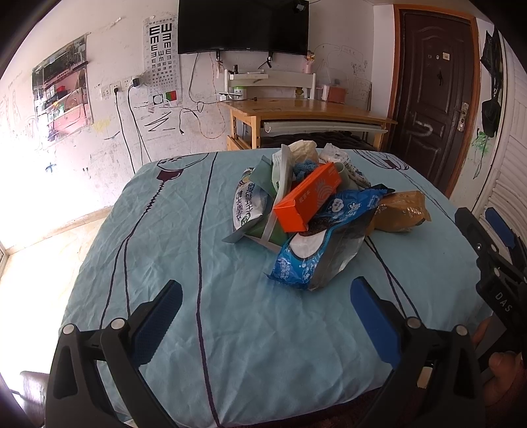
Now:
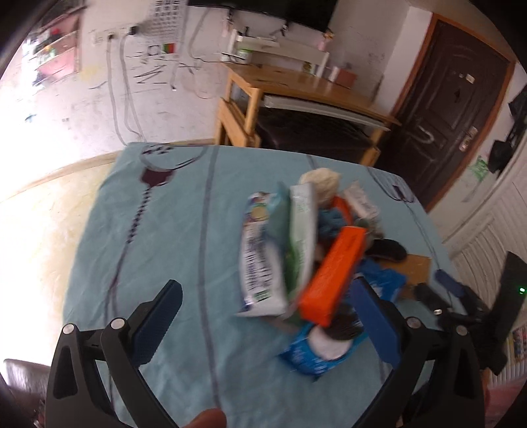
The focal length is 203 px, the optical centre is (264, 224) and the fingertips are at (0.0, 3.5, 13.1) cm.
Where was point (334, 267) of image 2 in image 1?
[303, 184]
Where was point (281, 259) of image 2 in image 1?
[265, 200]
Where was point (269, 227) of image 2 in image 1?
[255, 182]
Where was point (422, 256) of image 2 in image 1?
[412, 191]
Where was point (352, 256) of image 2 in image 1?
[317, 175]
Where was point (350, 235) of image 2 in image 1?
[319, 168]
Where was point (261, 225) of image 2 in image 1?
[249, 183]
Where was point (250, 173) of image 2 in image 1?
[243, 163]
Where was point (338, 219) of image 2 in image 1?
[310, 164]
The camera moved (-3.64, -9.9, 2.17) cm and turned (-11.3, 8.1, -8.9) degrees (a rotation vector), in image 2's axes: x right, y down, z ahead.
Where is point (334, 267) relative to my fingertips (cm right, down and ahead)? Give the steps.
Match in image 1: (303, 184)
Lens distortion: small
With the camera's turn undone = (303, 184) rotated by (11.3, -8.1, 8.9) degrees = (284, 146)
Disparity in y = 146 - 267 = -121 px
Pixels from centre = 146 - 224 = -78 px
Depth = (focal length · move down - pixels from centre · move ahead) / disparity = (203 · (-9.9) - (-78) · 2.17) / (-121) = (-2009.7 - (-169.26)) / (-121) = -1840.44 / (-121) = 15.2 cm
Right of the camera ≈ 5.5 cm
Down from the camera ≈ 3.4 cm
Offset = (right, down, depth) - fingertips = (5.5, 3.4, 15.2) - (0.0, 3.5, 13.1) = (5.5, -0.1, 2.1) cm
Between the fingers? no
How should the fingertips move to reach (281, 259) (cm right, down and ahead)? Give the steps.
Match in image 1: (265, 200)
Lens distortion: small
With the camera's turn undone = (265, 200) rotated by (11.3, -8.1, 8.9) degrees = (243, 156)
Disparity in y = 156 - 259 = -103 px
Pixels from centre = 156 - 224 = -68 px
Depth = (focal length · move down - pixels from centre · move ahead) / disparity = (203 · (-9.9) - (-68) · 2.17) / (-103) = (-2009.7 - (-147.56)) / (-103) = -1862.14 / (-103) = 18.1 cm
Right of the camera = (x - centre x) · depth / focal length = (281 - 264) · 18.1 / 203 = 1.5 cm
Down from the camera = (y - centre y) · depth / focal length = (259 - 224) · 18.1 / 203 = 3.1 cm
Offset = (right, down, depth) - fingertips = (1.5, 3.1, 18.1) - (0.0, 3.5, 13.1) = (1.5, -0.4, 5.0) cm
Between the fingers? no
